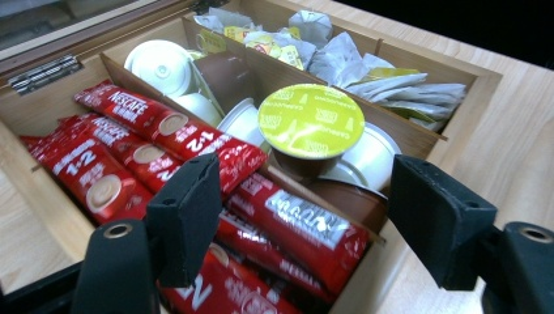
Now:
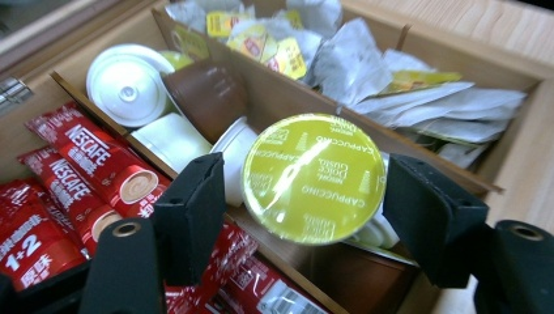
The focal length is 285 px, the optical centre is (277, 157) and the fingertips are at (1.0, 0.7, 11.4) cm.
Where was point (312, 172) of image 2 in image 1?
[311, 115]
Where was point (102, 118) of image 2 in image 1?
[141, 84]
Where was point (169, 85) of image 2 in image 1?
[198, 66]
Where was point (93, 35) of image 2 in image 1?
[136, 31]
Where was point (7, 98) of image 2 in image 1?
[61, 69]
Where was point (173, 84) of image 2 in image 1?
[201, 65]
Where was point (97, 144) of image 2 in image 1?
[136, 101]
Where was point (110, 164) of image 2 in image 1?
[148, 112]
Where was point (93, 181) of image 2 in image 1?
[135, 125]
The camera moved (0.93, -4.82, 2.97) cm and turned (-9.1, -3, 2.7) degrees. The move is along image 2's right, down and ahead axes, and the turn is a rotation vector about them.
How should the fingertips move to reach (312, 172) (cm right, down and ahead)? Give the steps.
Match in image 1: (311, 115)
Lens distortion: small
Corrected for the turn = (311, 115) rotated by (9.1, 3, -2.7) degrees = (325, 65)
Parallax in y = 65 − 172 = -107 px
Pixels from centre = 65 − 157 = -92 px
Depth = (focal length × move down − pixels from centre × move ahead) ÷ parallax = (285 × (-4.82) − (-92) × 2.97) ÷ (-107) = (-1373.7 − (-273.24)) ÷ (-107) = -1100.46 ÷ (-107) = 10.3 cm
Right of the camera = (x − centre x) × depth ÷ focal length = (312 − 277) × 10.3 ÷ 285 = 1.3 cm
Down from the camera = (y − centre y) × depth ÷ focal length = (172 − 157) × 10.3 ÷ 285 = 0.5 cm
From the fingertips = (right, down, depth) − fingertips = (1.3, 0.5, 10.3) − (1.0, 0.7, 11.4) = (0.3, -0.2, -1.1) cm
Between the fingers? yes
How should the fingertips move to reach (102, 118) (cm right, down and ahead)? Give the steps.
Match in image 1: (141, 84)
Lens distortion: small
Corrected for the turn = (141, 84) rotated by (9.1, 3, -2.7) degrees = (148, 42)
Parallax in y = 42 − 118 = -76 px
Pixels from centre = 42 − 157 = -115 px
Depth = (focal length × move down − pixels from centre × move ahead) ÷ parallax = (285 × (-4.82) − (-115) × 2.97) ÷ (-76) = (-1373.7 − (-341.55)) ÷ (-76) = -1032.15 ÷ (-76) = 13.6 cm
Right of the camera = (x − centre x) × depth ÷ focal length = (102 − 277) × 13.6 ÷ 285 = -8.4 cm
Down from the camera = (y − centre y) × depth ÷ focal length = (118 − 157) × 13.6 ÷ 285 = -1.9 cm
From the fingertips = (right, down, depth) − fingertips = (-8.4, -1.9, 13.6) − (1.0, 0.7, 11.4) = (-9.4, -2.6, 2.2) cm
Between the fingers? no
